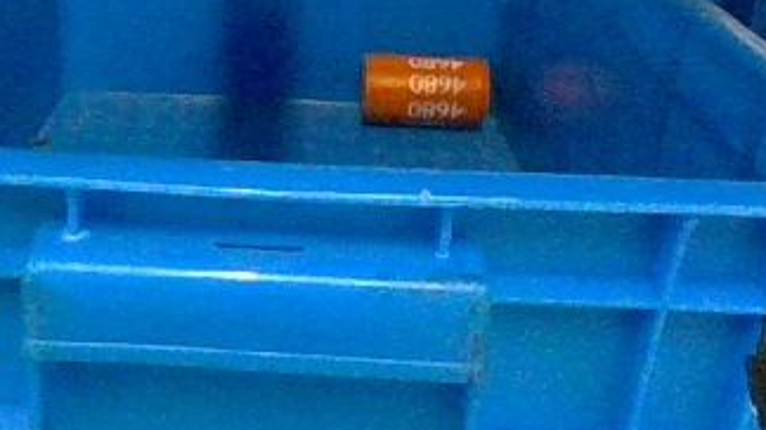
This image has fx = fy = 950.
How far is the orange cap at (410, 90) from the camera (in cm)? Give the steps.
Real size ≈ 7.9 cm
Opposite edges: (362, 90), (490, 90)
Apparent size = 490 − 362 = 128 px
Depth = focal length × real size ÷ apparent size = 950 × 7.9 ÷ 128 = 58.6 cm
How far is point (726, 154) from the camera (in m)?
0.298
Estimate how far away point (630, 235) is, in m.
0.211
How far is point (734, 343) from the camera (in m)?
0.224
